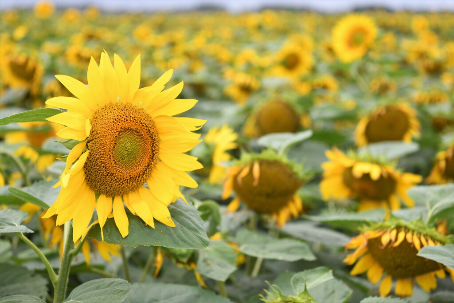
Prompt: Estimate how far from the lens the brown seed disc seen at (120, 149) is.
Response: The brown seed disc seen at (120, 149) has a depth from the camera of 32.1 inches.

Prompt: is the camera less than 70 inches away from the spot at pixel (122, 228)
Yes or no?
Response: yes

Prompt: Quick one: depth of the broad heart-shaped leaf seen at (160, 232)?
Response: The distance between the lens and the broad heart-shaped leaf seen at (160, 232) is 31.3 inches.

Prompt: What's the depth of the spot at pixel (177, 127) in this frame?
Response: Along the camera's viewing axis, the spot at pixel (177, 127) is 32.7 inches out.

